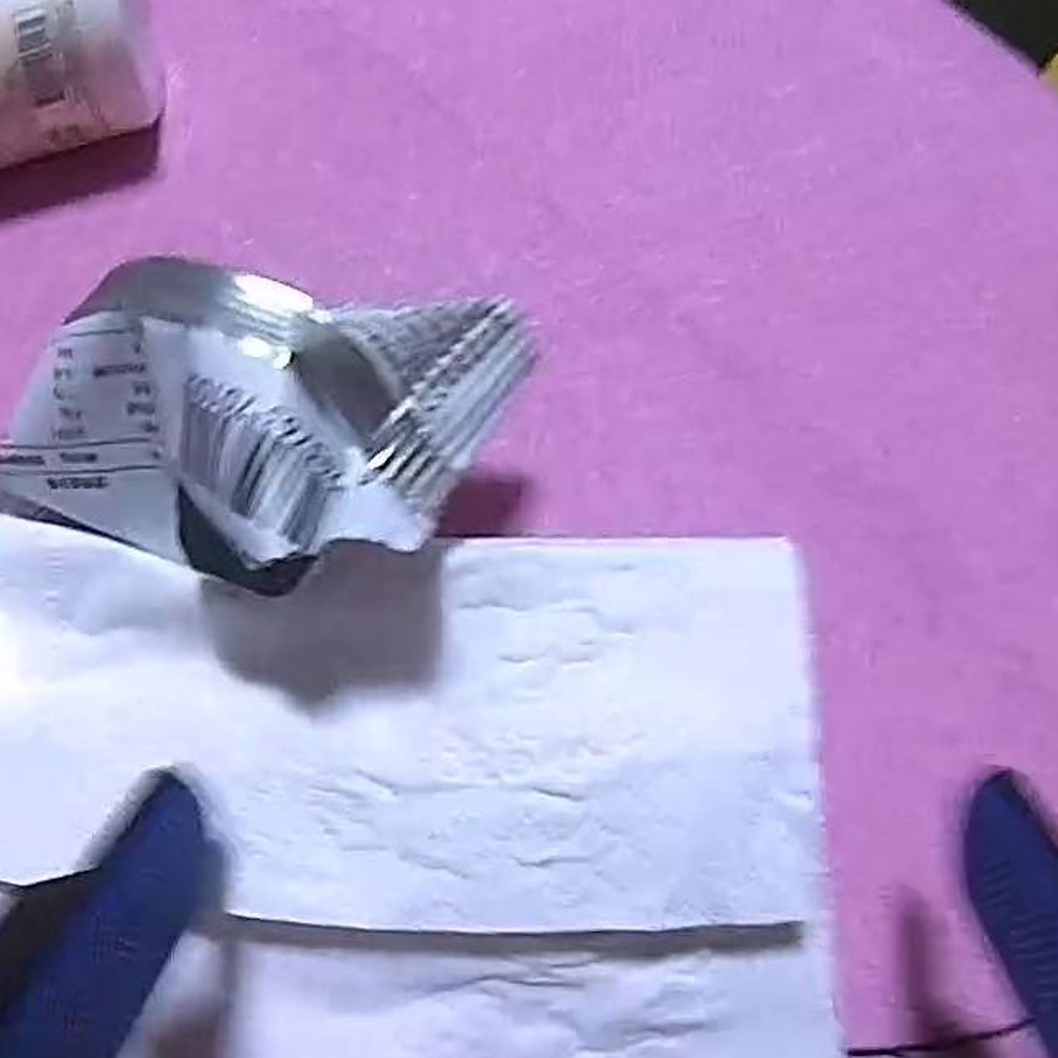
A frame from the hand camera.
Question: Width across the crumpled silver foil wrapper, please. Use millimetres.
Answer: 38 mm

Question: What depth does the camera see the pink tablecloth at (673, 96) at, in millimetres?
Answer: 211 mm

Question: Can you measure the pink tablecloth to the white paper napkin at (459, 886), in millimetres?
Answer: 171 mm

